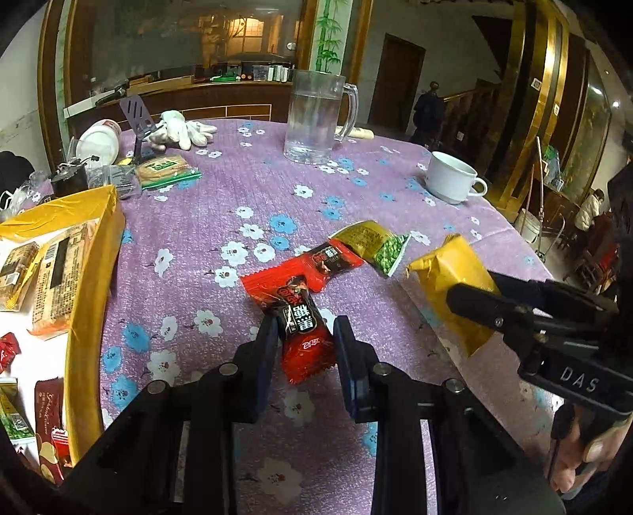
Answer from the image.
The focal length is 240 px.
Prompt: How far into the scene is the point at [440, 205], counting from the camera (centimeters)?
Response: 32.5 centimeters.

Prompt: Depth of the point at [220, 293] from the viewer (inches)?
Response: 6.5 inches.

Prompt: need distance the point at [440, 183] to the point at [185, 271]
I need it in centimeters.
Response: 36.6 centimeters.

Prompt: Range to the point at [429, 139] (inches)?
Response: 103.6 inches.

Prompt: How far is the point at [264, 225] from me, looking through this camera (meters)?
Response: 0.230 meters.

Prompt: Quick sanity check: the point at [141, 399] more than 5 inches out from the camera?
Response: No.

